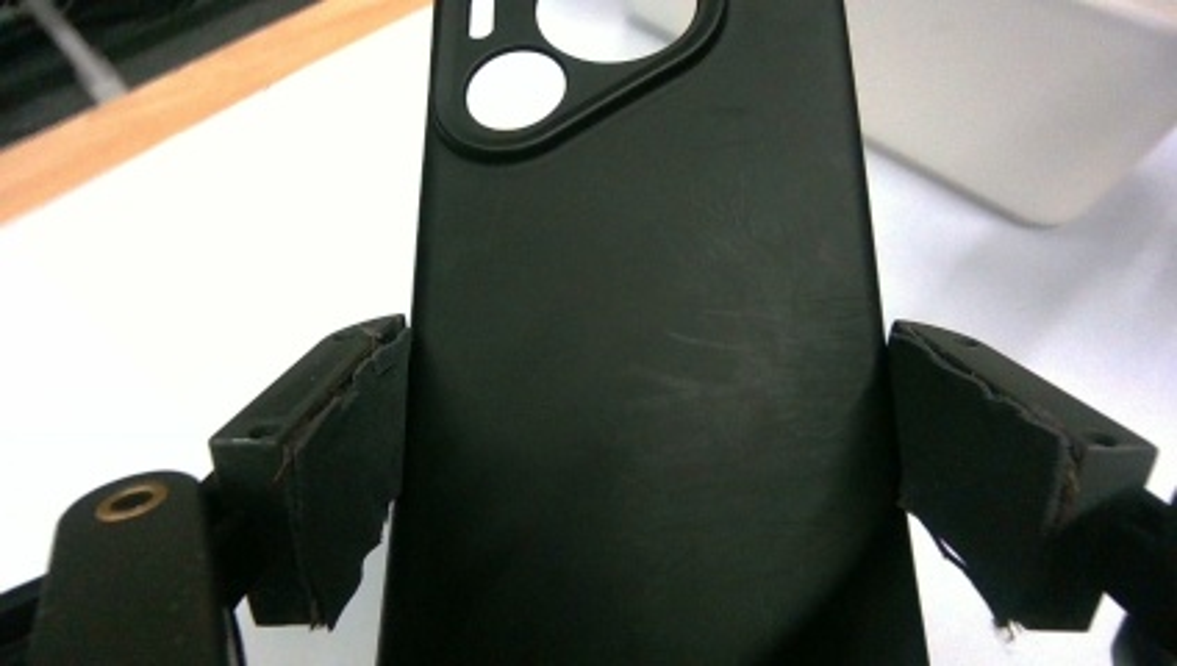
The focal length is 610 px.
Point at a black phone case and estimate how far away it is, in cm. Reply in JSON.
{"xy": [650, 520], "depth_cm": 8.9}
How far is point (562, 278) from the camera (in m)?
0.10
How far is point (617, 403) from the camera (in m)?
0.09
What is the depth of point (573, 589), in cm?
8.8
